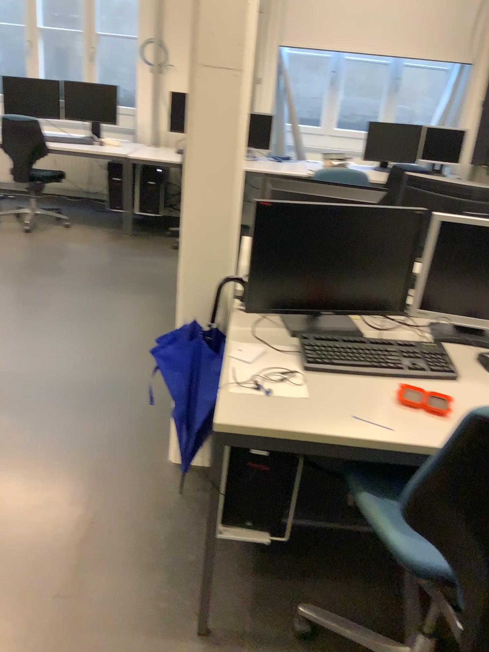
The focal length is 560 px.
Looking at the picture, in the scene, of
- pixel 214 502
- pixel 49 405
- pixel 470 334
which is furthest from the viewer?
pixel 49 405

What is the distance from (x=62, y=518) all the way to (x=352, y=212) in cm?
143

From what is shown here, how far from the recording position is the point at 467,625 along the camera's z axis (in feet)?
3.58

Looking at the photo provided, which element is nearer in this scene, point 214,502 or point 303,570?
point 214,502

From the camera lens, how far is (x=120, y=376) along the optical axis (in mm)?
2870

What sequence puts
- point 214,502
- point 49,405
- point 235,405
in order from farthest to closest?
point 49,405 → point 214,502 → point 235,405

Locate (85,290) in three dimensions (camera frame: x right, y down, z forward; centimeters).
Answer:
(-110, -25, 388)

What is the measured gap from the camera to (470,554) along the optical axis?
3.43 ft

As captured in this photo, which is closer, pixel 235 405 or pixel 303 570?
pixel 235 405

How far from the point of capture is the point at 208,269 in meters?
1.93

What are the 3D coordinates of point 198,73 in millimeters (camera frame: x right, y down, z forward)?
(-142, -781, 1713)

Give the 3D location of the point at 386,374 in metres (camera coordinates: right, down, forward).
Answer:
(0.40, 0.14, 1.58)

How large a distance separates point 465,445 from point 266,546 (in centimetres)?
113

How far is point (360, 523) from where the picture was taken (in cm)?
197

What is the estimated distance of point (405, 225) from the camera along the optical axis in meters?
1.79

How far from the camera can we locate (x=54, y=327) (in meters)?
3.31

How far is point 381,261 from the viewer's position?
181 cm

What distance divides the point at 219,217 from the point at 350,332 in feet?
1.89

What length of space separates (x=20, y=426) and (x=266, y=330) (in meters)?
1.27

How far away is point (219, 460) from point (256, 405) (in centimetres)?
17

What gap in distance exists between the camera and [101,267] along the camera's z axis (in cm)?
434

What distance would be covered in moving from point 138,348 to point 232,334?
155 cm

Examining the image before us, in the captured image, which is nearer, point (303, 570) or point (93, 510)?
point (303, 570)
